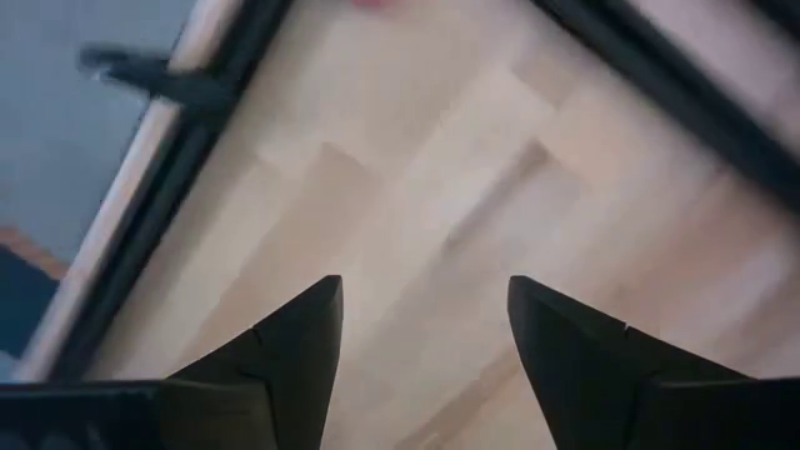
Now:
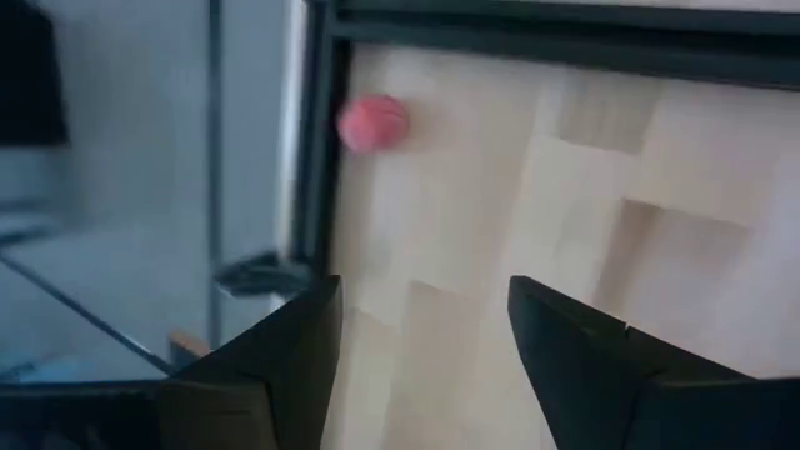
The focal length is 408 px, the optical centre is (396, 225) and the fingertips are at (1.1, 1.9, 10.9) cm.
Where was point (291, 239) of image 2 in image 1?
[213, 49]
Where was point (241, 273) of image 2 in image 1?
[122, 60]
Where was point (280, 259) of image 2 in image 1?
[187, 66]
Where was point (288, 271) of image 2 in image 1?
[191, 82]
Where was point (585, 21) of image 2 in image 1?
out of view
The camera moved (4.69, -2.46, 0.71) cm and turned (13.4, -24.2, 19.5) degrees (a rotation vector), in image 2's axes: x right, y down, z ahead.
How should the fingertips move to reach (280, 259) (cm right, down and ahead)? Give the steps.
Match in image 1: (187, 66)
Lens distortion: small
Corrected for the turn = (187, 66) rotated by (-13.4, 24.2, -19.5) degrees = (359, 219)
Parallax in x = 359 - 280 = 79 px
Pixels from centre = 359 - 396 = -37 px
Depth = (focal length · move right - pixels from centre · move ahead) / parallax = (408 · 4.69 - (-37) · 0.71) / 79 = (1913.52 - (-26.27)) / 79 = 1939.79 / 79 = 24.6 cm
Right of the camera = (x - centre x) · depth / focal length = (280 - 396) · 24.6 / 408 = -7.0 cm
Down from the camera = (y - centre y) · depth / focal length = (259 - 225) · 24.6 / 408 = 2.1 cm
From the fingertips = (right, down, depth) - fingertips = (-7.0, 2.1, 24.6) - (1.1, 1.9, 10.9) = (-8.1, 0.2, 13.7) cm
Would the fingertips close on that exact spot? no
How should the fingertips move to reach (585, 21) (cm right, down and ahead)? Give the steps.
Match in image 1: out of view, so can't triangulate
Estimated depth ≈ 14.5 cm
Right of the camera = (x - centre x) · depth / focal length = (585 - 396) · 14.5 / 408 = 6.7 cm
Down from the camera = (y - centre y) · depth / focal length = (21 - 225) · 14.5 / 408 = -7.2 cm
From the fingertips = (right, down, depth) - fingertips = (6.7, -7.2, 14.5) - (1.1, 1.9, 10.9) = (5.6, -9.1, 3.6) cm
Would the fingertips close on that exact spot? no
